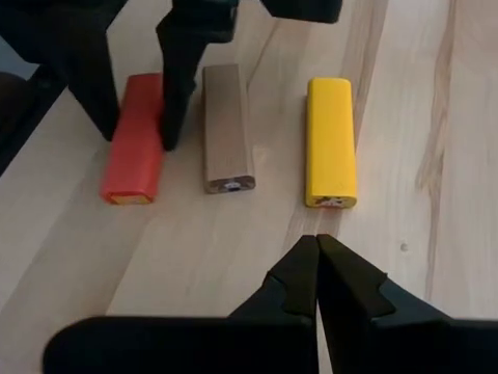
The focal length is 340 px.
Q1. Moving the yellow block near [331, 191] away from the photo's centre by pulling: which side is the puller on, right or left? Return JSON.
A1. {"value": "right"}

Q2. If the arm is centered on the yellow block near [331, 191] and needs to be centered on the red block near [137, 152], does it move left or right in the camera view? Return JSON.
A2. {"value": "left"}

